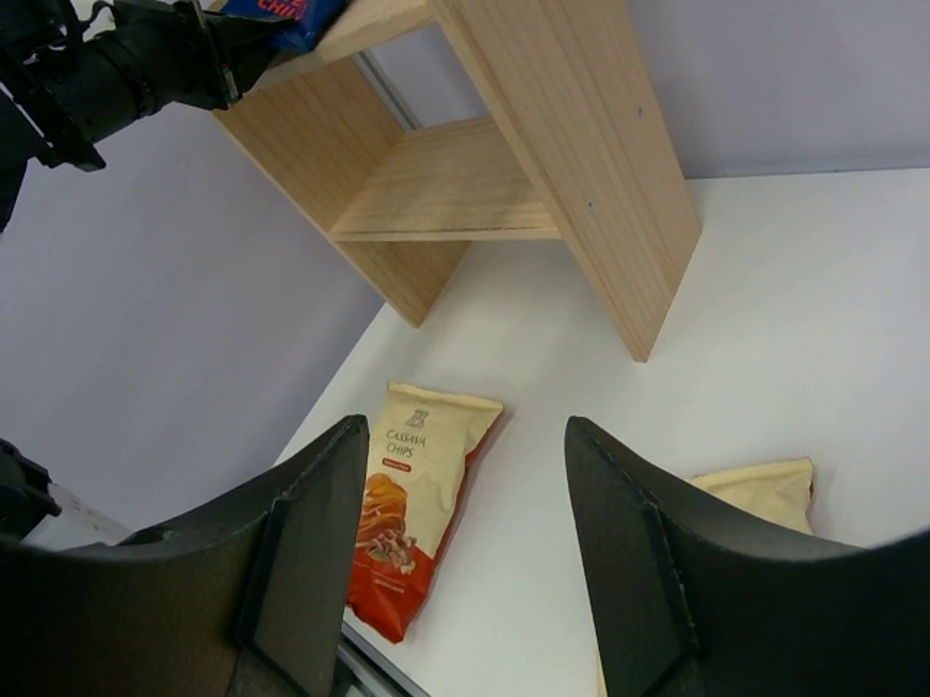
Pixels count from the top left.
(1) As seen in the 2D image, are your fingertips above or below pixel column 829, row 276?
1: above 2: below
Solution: 2
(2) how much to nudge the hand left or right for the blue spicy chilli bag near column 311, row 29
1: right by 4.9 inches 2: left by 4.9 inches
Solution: 2
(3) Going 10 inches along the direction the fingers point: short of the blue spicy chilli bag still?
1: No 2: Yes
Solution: 2
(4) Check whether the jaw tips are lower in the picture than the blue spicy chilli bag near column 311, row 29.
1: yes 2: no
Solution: 1
